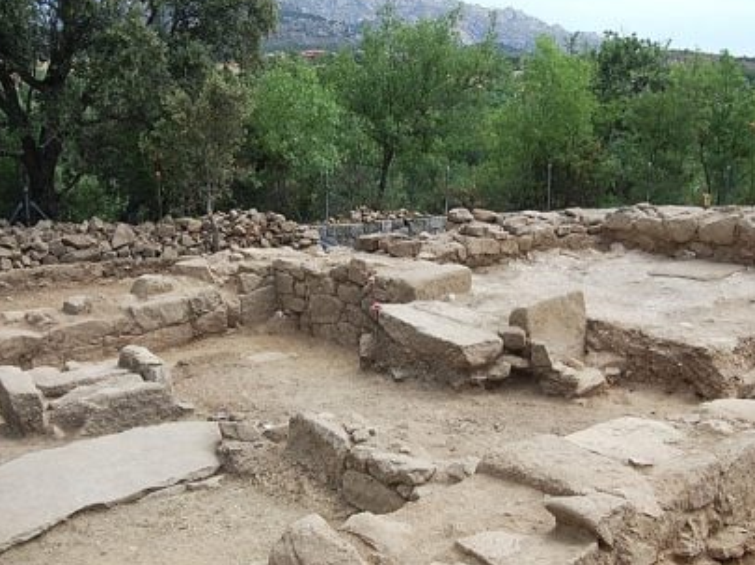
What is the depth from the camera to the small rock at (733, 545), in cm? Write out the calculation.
Opposite edges: (712, 558), (753, 530)
True size across the view: about 24.9 cm
Size in pixels = sqrt((753 - 712)^2 + (558 - 530)^2) = 50 px
Focal length: about 870 px
Depth = focal length * true size / size in pixels = 870 * 24.9 / 50 = 433.3 cm
